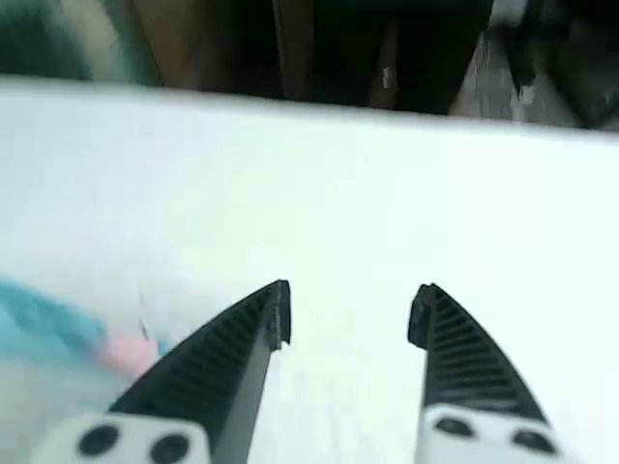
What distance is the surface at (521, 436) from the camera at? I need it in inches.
That's 3.0 inches.
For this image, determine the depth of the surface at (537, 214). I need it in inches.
Estimated at 14.6 inches.
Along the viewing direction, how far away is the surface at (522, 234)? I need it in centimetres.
Around 36.1 centimetres.
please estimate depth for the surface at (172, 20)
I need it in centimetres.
About 106.6 centimetres.
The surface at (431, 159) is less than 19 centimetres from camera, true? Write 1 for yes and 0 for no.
0
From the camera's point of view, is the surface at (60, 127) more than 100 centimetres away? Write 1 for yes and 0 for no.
0
